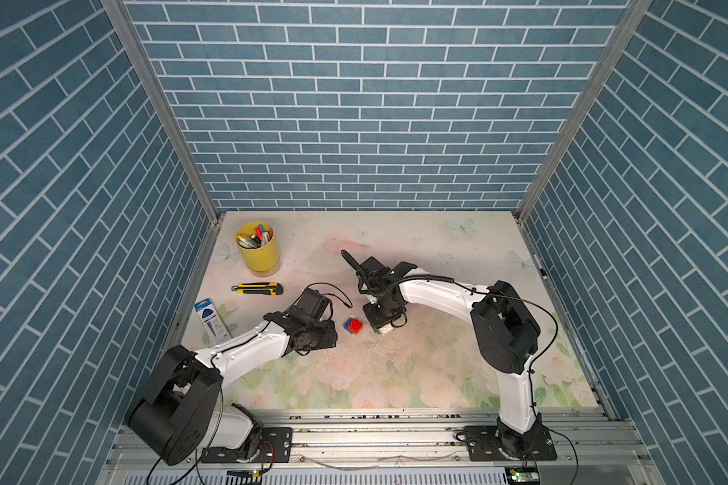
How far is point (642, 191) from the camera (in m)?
0.75
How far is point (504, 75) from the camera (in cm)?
87.7
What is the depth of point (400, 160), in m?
1.08
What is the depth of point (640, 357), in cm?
76.1
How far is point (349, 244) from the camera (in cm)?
114.4
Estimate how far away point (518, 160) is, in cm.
109.1
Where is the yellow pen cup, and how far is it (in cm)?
(256, 240), 101.0 cm
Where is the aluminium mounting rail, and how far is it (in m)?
(342, 438), 0.768 m
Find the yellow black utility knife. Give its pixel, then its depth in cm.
(272, 288), 100.9 cm
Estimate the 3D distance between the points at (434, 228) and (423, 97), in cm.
47.0
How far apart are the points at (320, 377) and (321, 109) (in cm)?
75.4
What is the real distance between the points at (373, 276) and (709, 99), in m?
0.73
